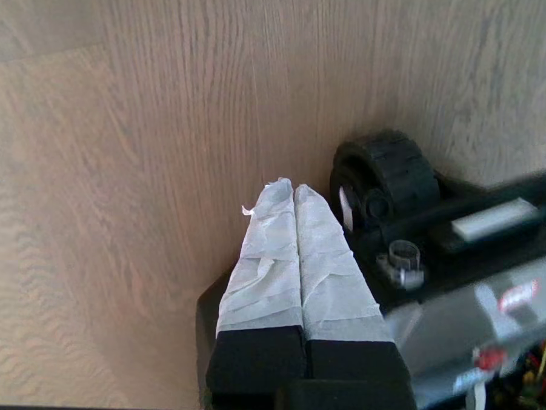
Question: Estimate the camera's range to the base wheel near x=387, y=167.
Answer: 37.7 cm

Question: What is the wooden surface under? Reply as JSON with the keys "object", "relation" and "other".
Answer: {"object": "wooden surface", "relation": "under", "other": "wheeled machine"}

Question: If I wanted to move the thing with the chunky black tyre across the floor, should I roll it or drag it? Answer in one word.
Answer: Roll

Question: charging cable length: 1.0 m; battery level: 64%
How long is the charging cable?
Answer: The charging cable is 1.0 m long.

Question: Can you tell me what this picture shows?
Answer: A gripper with two fingers wrapped in white tape points over a wood-grain floor, beside a black and grey machine with a chunky wheel.

